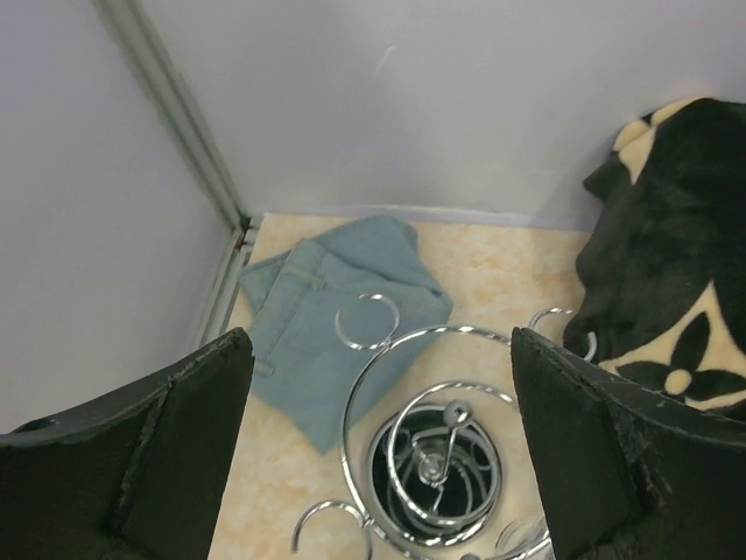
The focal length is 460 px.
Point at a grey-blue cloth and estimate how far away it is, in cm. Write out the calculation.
Location: (316, 316)
Endpoints: (255, 395), (409, 226)
Span in the image = √((409 - 255)² + (395 - 226)²) = 229 px
Real span ≈ 29.1 cm
Distance from the camera = focal length · real span / span in the image = 460 · 29.1 / 229 = 58.5 cm
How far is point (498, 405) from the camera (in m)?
0.520
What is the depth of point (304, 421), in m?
0.506
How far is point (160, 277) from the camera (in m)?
0.559
